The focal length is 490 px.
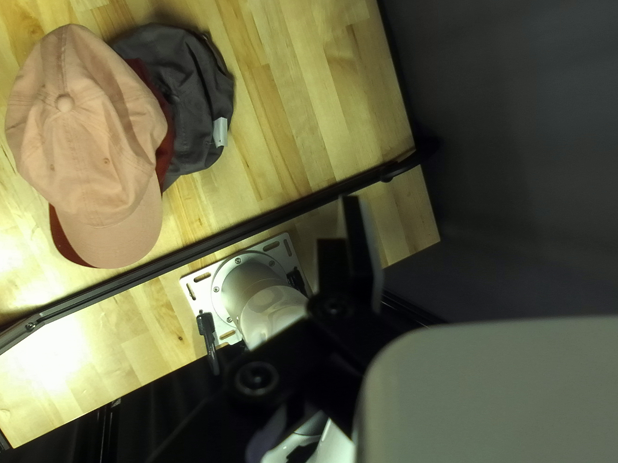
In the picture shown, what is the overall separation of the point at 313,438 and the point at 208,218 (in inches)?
14.53

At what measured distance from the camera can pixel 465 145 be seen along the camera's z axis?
2.367ft

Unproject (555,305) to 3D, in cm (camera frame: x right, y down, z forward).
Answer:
(34.5, 10.4, 69.5)

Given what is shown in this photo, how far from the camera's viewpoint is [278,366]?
0.094 meters

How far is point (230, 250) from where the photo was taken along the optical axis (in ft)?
2.416

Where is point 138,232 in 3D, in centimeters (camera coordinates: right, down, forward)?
(-21.2, 0.1, 59.8)

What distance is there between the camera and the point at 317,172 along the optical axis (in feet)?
2.517

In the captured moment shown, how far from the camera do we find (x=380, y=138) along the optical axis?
0.797m

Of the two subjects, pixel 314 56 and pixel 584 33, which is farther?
pixel 314 56

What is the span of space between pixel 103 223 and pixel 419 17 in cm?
51.1

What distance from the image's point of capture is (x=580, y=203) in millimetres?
590

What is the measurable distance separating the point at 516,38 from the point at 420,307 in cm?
57.0

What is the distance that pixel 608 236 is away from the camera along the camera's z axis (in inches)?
22.58

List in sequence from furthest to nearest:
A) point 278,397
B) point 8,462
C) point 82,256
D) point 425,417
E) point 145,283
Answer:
point 8,462 → point 145,283 → point 82,256 → point 278,397 → point 425,417

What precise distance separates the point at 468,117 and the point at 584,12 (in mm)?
215

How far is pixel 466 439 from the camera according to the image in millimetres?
63

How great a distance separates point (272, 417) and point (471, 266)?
794mm

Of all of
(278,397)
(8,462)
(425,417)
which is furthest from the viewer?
(8,462)

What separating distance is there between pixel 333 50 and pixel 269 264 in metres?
0.339

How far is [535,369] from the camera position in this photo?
7.0cm

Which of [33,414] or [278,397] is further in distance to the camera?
[33,414]

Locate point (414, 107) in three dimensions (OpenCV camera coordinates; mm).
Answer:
(169, -199, 793)

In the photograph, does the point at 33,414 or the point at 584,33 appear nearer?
the point at 584,33
